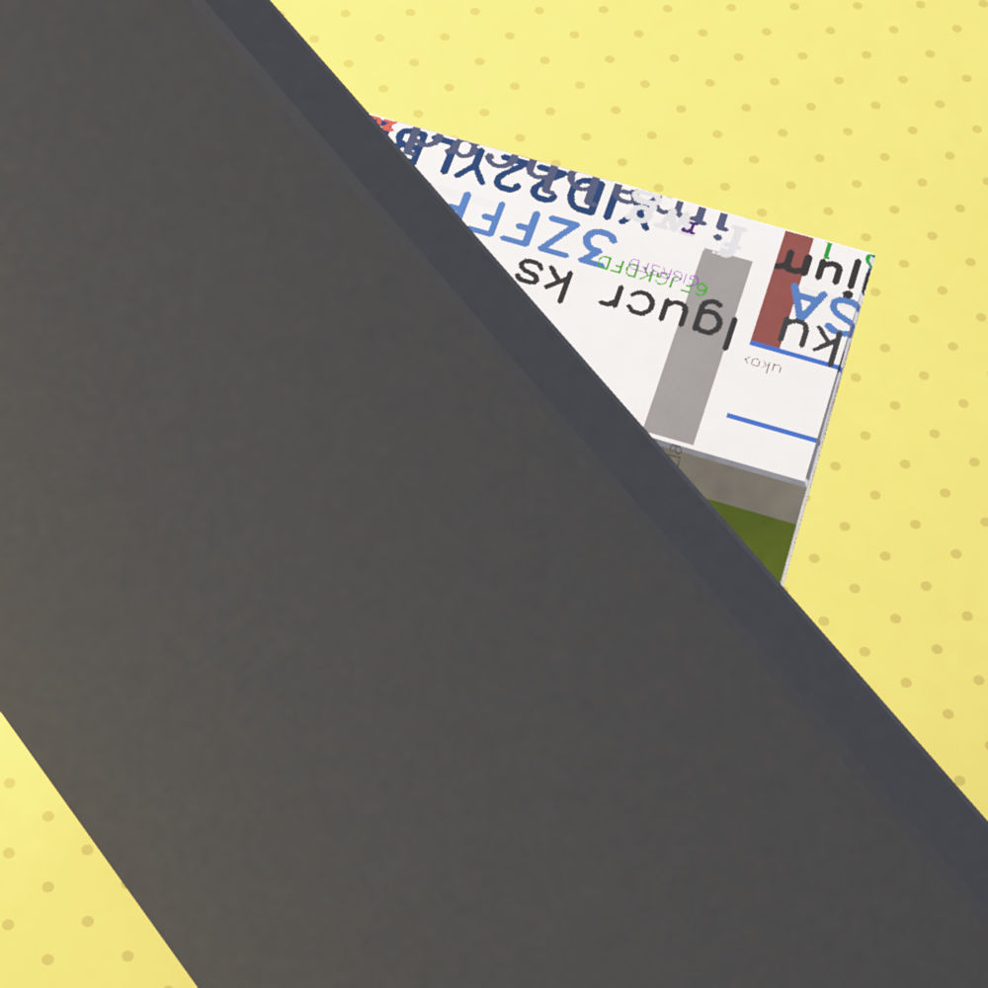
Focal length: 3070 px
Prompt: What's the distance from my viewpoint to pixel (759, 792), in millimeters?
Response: 337

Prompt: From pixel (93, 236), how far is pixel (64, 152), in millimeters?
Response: 14

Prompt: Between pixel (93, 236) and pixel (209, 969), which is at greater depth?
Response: pixel (209, 969)

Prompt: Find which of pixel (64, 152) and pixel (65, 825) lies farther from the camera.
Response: pixel (65, 825)

